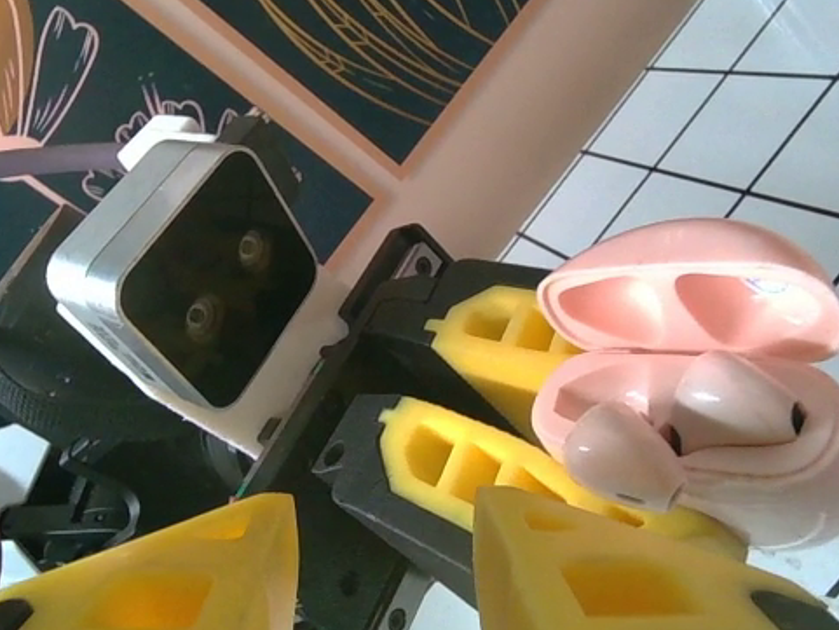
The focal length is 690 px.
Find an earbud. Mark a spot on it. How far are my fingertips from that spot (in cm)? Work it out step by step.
Where the fingertips would meet: pixel (382, 525), depth: about 9.3 cm
Earbud: pixel (614, 454), depth: about 9.4 cm
Forward = object depth - fingertip depth = 9.4 - 9.3 = 0.1 cm
Right of the fingertips: about 3.2 cm
Down from the fingertips: about -0.9 cm
Distance = sqrt(forward^2 + right^2 + down^2) = sqrt(0.1^2 + 3.2^2 + (-0.9)^2) = 3.3 cm
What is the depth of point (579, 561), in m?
0.069
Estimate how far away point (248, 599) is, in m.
0.064
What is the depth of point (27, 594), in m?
0.065
